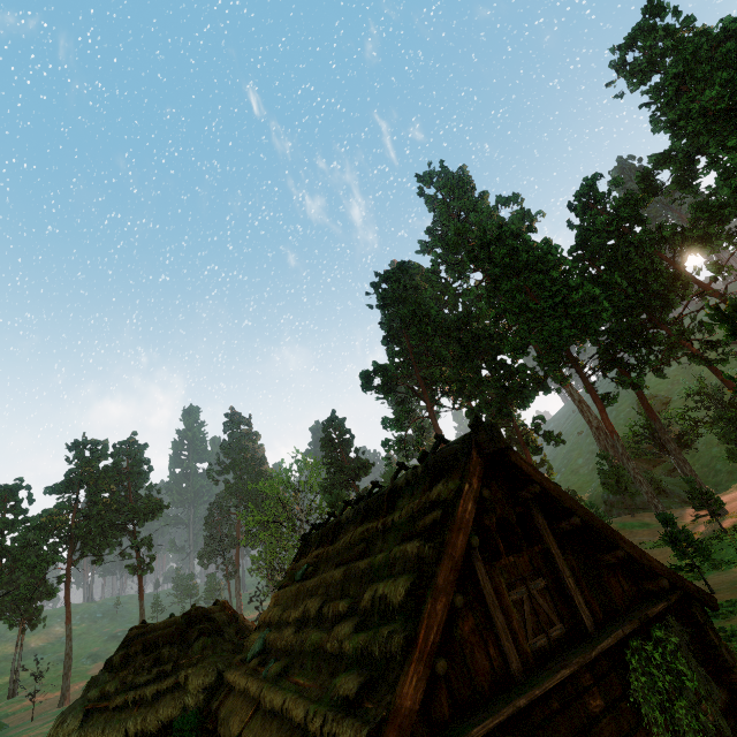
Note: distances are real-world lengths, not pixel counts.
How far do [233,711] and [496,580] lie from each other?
8727 mm

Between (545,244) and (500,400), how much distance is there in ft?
48.0

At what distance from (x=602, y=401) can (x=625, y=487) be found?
10.8 m

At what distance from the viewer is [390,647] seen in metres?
5.45

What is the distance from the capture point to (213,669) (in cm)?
1365

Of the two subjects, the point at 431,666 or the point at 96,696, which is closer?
the point at 431,666

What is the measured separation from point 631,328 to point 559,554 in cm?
2846

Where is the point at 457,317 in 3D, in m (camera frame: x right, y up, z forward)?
(9.11, 5.23, 37.62)

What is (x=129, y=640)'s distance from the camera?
51.2 feet

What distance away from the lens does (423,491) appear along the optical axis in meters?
7.98

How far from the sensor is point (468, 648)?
589 centimetres

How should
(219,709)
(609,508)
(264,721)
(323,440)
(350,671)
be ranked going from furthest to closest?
(323,440) > (609,508) > (219,709) > (264,721) > (350,671)

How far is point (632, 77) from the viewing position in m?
40.8

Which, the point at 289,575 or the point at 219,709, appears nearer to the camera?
the point at 219,709

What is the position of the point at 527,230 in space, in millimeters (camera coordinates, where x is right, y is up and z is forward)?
(16582, 14307, 38312)

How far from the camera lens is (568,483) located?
64938 millimetres

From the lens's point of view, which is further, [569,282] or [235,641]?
[569,282]

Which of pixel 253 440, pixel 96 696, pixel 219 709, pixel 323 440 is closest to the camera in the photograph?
pixel 219 709

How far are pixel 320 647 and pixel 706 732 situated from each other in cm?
703

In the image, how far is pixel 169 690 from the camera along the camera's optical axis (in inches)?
531

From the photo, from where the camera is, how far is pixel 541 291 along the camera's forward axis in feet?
112

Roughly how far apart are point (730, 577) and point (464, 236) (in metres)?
40.9

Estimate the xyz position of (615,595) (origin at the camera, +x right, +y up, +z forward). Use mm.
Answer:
(5198, -4786, 7754)
